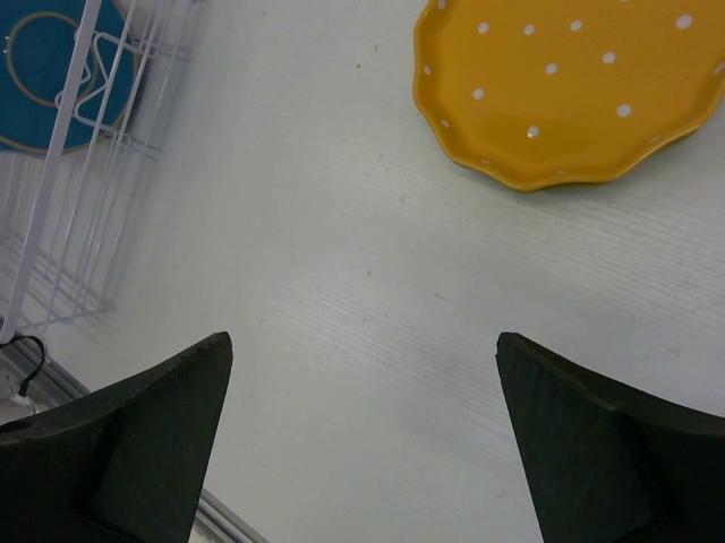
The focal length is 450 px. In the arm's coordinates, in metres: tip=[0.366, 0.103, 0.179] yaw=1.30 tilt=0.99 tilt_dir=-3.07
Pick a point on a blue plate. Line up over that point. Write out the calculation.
Blue plate: at (39, 28)
Spot straight below the gripper: (485, 320)
Gap right in the picture ≈ -0.346 m
Gap up in the picture ≈ 0.251 m
Picture right, in the arm's axes = (cos(yaw), sin(yaw)) = (cos(1.30), sin(1.30)) = (0.267, 0.964)
Picture up, in the arm's axes = (-sin(yaw), cos(yaw)) = (-0.964, 0.267)
Move = gap right * picture right + gap up * picture up = -0.346 * (0.267, 0.964) + 0.251 * (-0.964, 0.267) = (-0.334, -0.267) m
New position = tip + move = (0.366, 0.103) + (-0.334, -0.267) = (0.032, -0.164) m
Distance to move = sqrt((-0.334)^2 + (-0.267)^2) = 0.428 m
Already lined up (within 0.02 m)? 0.428 >= 0.02, so no
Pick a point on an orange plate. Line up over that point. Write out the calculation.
Orange plate: at (539, 93)
Spot straight below the gripper: (485, 320)
Gap right in the picture ≈ 0.044 m
Gap up in the picture ≈ 0.145 m
Picture right, in the arm's axes = (cos(yaw), sin(yaw)) = (cos(1.30), sin(1.30)) = (0.267, 0.964)
Picture up, in the arm's axes = (-sin(yaw), cos(yaw)) = (-0.964, 0.267)
Move = gap right * picture right + gap up * picture up = 0.044 * (0.267, 0.964) + 0.145 * (-0.964, 0.267) = (-0.128, 0.081) m
New position = tip + move = (0.366, 0.103) + (-0.128, 0.081) = (0.238, 0.184) m
Distance to move = sqrt((-0.128)^2 + 0.081^2) = 0.151 m
Already lined up (within 0.02 m)? 0.151 >= 0.02, so no
